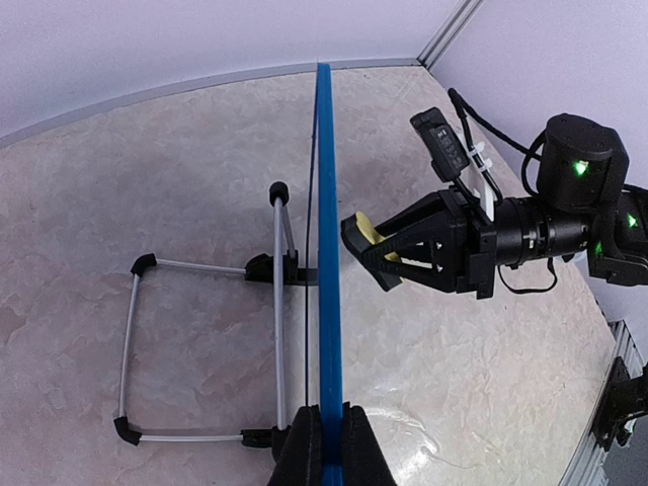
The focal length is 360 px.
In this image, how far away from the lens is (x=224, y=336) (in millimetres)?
287

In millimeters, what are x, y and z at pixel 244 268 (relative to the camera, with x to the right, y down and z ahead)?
(-74, 23, 322)

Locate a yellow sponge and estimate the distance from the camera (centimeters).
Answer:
(365,234), 28.6 centimeters

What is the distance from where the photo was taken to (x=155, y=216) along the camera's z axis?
1.015ft

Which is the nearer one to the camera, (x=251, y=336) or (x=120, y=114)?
(x=251, y=336)

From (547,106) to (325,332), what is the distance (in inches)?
28.08

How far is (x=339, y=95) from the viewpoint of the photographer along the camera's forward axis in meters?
0.50

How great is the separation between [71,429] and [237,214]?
0.25m

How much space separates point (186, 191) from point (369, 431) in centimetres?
31.1

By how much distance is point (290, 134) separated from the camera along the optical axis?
42.4cm

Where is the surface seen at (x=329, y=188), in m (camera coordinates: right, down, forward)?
(0.001, -0.018, 0.114)

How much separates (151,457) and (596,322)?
721 mm

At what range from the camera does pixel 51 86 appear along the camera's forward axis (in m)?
0.29

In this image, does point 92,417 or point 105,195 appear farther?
point 105,195

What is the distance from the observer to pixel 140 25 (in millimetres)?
308

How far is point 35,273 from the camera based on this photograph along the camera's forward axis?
23.8 cm

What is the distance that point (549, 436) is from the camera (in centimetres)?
36.8

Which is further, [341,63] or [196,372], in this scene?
[341,63]
